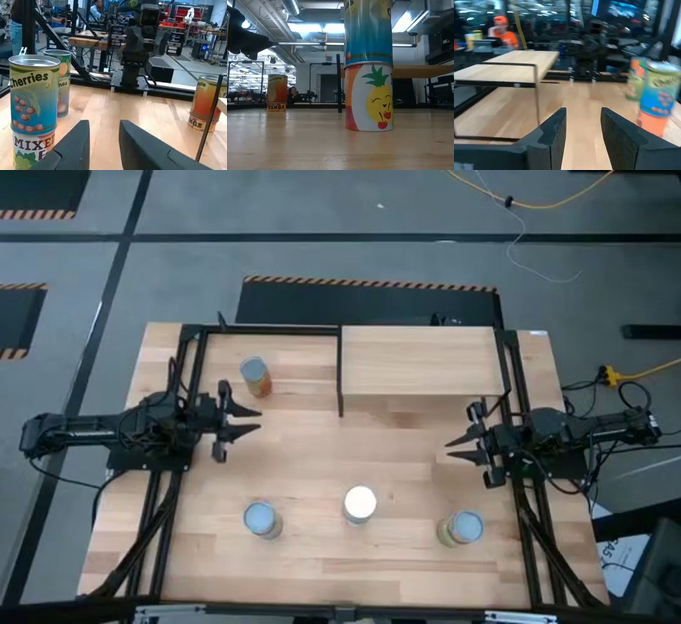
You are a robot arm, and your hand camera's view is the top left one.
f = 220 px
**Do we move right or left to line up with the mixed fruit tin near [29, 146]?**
left

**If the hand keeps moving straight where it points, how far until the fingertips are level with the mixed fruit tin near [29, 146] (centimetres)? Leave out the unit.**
17.0

